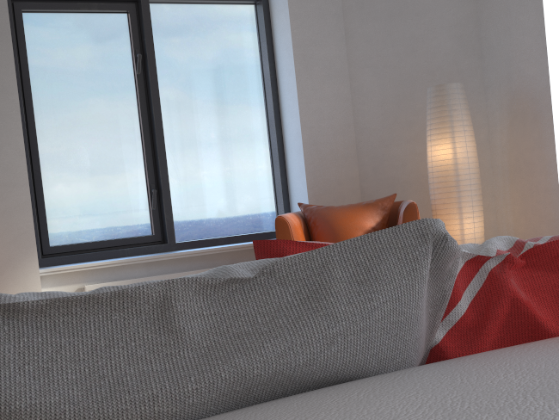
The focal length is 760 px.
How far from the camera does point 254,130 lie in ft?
19.8

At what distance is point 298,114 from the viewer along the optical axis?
5.68m

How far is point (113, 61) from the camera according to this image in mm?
5616

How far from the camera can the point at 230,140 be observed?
5952 millimetres

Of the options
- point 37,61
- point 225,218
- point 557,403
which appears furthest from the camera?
point 225,218

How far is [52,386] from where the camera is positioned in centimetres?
53

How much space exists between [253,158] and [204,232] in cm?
71

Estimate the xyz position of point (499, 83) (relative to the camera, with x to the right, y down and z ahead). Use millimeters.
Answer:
(1535, -885, 5330)

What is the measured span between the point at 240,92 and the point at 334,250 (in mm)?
5451

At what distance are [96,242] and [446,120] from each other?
8.48 ft

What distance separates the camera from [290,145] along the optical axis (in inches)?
231

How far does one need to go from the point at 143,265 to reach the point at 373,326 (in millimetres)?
4831

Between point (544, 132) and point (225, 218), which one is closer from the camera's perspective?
point (544, 132)

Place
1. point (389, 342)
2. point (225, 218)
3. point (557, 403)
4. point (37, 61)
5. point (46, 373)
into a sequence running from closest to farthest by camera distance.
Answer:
point (557, 403) → point (46, 373) → point (389, 342) → point (37, 61) → point (225, 218)

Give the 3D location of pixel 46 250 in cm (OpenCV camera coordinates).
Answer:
(-162, 28, 533)

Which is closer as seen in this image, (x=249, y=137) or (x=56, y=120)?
(x=56, y=120)

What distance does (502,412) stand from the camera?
0.45m

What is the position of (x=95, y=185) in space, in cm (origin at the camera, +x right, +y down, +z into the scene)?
(-132, -17, 553)

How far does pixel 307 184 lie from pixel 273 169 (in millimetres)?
487

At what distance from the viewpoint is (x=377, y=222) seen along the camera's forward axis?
16.3 feet

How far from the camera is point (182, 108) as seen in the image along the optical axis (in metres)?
5.81

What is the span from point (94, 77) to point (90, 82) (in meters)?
0.05

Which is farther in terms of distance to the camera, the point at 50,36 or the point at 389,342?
the point at 50,36
